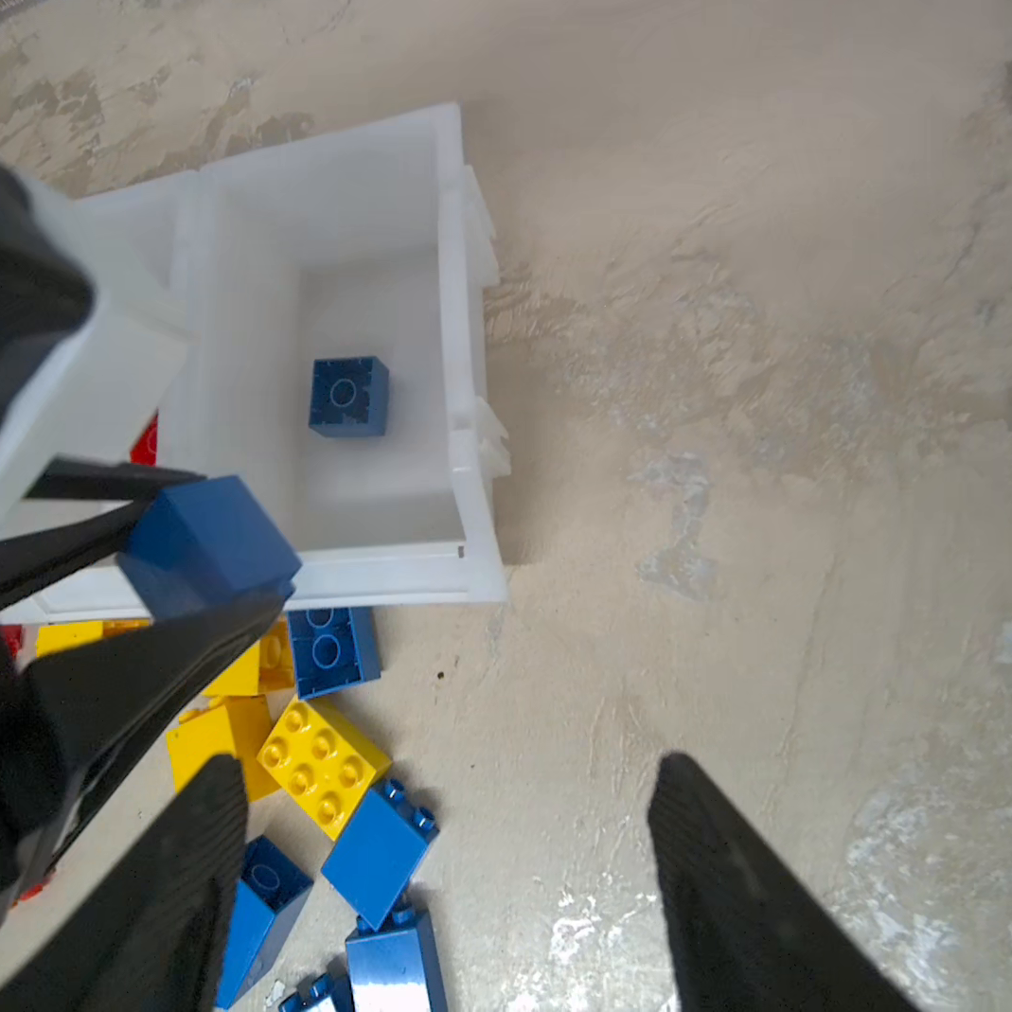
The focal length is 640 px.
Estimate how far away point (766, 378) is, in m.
0.27
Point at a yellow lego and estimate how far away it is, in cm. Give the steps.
Pixel: (323, 761)
Opposite edges: (276, 724), (359, 797)
Span in the image = √((359 − 276)² + (797 − 724)²) = 111 px
True span ≈ 4.7 cm
Depth = focal length × true span ÷ span in the image = 640 × 4.7 ÷ 111 = 27.1 cm
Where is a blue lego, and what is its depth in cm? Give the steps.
Pixel: (348, 410)
Opposite edges: (349, 358), (349, 436)
Span in the image = 436 − 358 = 78 px
True span ≈ 3.6 cm
Depth = focal length × true span ÷ span in the image = 640 × 3.6 ÷ 78 = 29.5 cm
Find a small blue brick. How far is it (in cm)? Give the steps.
Pixel: (329, 635)
Opposite edges: (293, 656), (376, 644)
Span in the image = √((376 − 293)² + (656 − 644)²) = 84 px
True span ≈ 3.8 cm
Depth = focal length × true span ÷ span in the image = 640 × 3.8 ÷ 84 = 29.0 cm
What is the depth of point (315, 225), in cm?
32.4
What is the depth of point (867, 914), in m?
0.22
